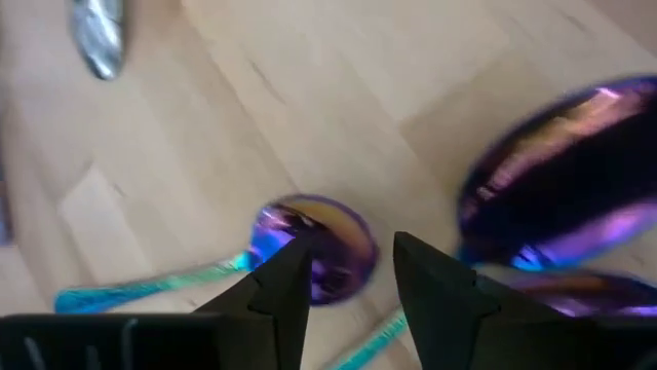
depth at the bowl at pixel (320, 245) (inches): 5
L/R of the bowl at pixel (320, 245) w.r.t. gripper: left
